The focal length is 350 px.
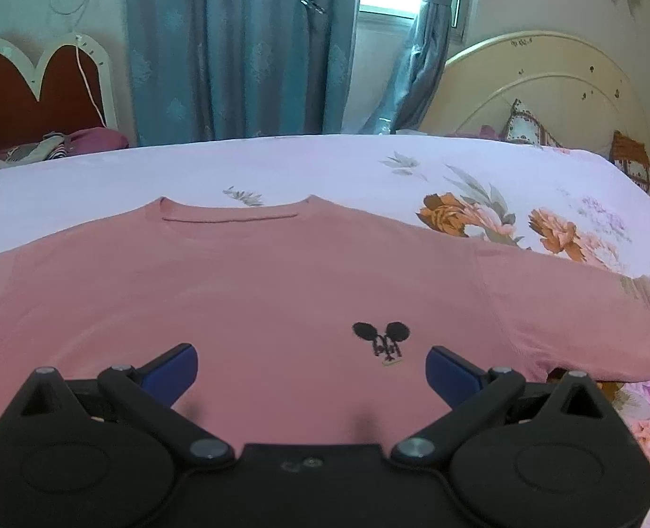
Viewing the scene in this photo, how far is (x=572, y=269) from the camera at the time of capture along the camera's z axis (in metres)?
0.344

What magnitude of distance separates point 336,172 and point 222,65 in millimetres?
940

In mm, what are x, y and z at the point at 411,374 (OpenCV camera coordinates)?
(62, 78, 236)

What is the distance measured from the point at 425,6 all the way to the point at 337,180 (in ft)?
3.435

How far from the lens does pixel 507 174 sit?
1.649 ft

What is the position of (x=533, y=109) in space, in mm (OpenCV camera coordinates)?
(942, -692, 1266)

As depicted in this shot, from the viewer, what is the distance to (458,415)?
0.236 ft

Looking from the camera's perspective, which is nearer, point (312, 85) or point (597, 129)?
point (312, 85)

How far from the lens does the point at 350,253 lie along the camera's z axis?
328 mm

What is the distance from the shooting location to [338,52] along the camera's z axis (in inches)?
41.67

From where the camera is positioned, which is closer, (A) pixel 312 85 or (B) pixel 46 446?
(B) pixel 46 446

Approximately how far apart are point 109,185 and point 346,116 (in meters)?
1.068

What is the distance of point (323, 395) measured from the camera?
219 mm

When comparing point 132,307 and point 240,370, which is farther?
point 132,307

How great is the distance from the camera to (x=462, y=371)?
0.113 m

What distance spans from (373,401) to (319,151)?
0.375 m

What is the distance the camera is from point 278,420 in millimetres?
200

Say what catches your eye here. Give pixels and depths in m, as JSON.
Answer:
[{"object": "floral bed sheet", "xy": [322, 171], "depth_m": 0.450}, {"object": "small black motif", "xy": [381, 338], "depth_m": 0.259}, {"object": "pink shirt", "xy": [246, 303], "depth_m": 0.273}, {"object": "blue curtains", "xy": [237, 38], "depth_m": 1.029}]
